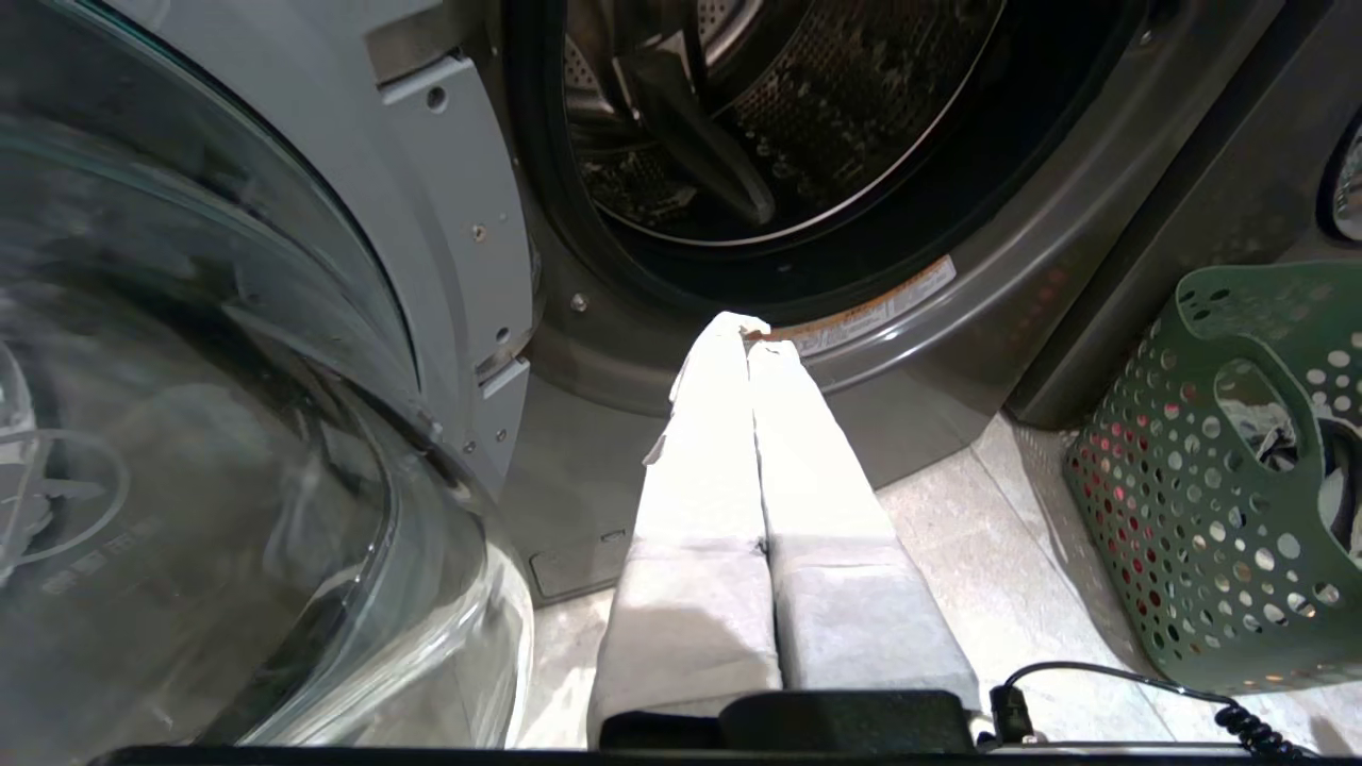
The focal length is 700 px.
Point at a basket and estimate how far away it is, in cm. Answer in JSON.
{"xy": [1236, 576], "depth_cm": 61.6}
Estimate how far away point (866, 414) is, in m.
0.695
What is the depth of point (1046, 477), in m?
0.895
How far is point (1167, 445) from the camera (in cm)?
69.3
